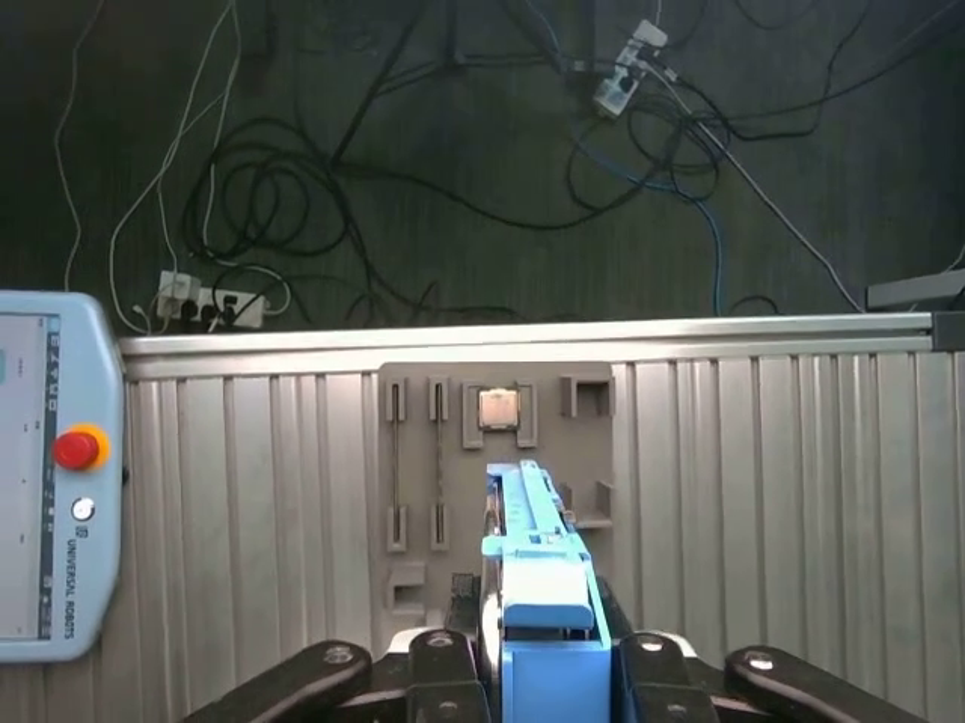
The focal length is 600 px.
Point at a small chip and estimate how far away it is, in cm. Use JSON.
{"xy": [498, 402], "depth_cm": 51.7}
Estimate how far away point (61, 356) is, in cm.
47.8
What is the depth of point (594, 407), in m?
0.534
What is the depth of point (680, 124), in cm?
137.6
